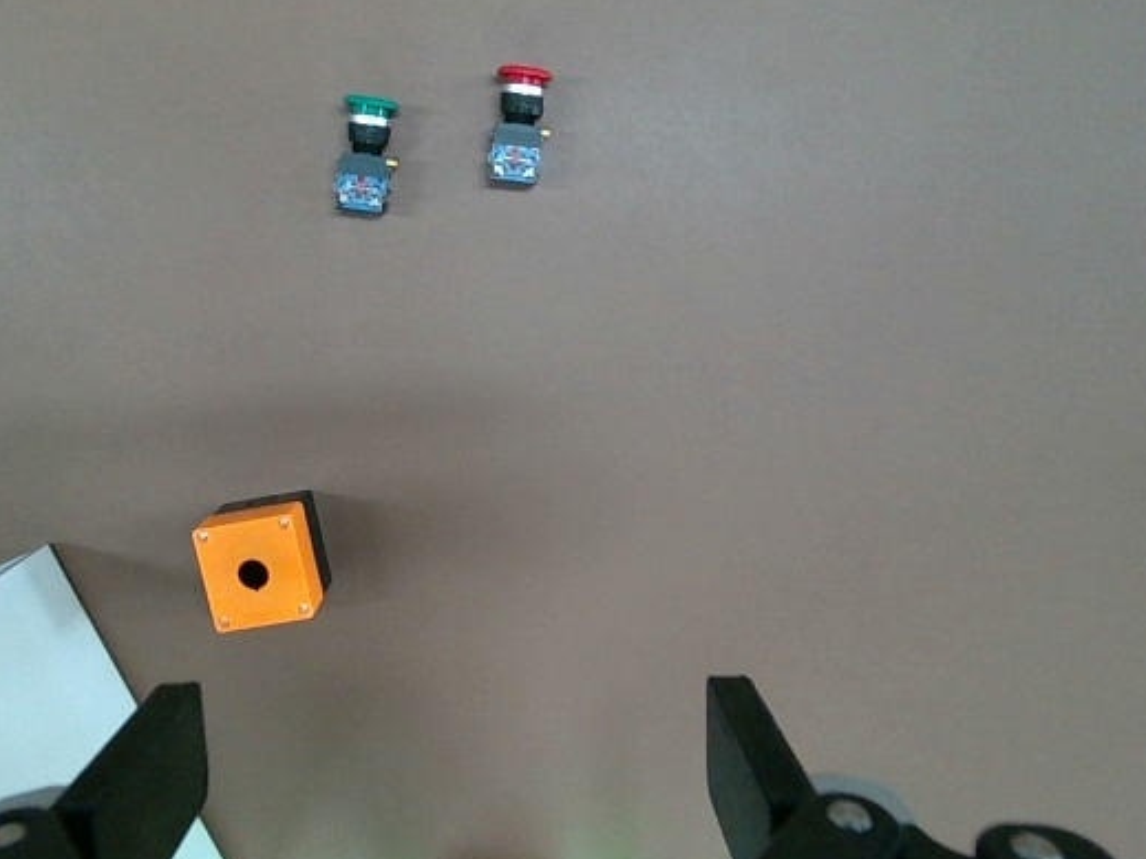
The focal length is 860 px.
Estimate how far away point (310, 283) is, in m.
0.626
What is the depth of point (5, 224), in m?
0.621
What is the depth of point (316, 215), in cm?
61.8
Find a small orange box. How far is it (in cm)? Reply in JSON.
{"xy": [266, 568], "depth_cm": 60.1}
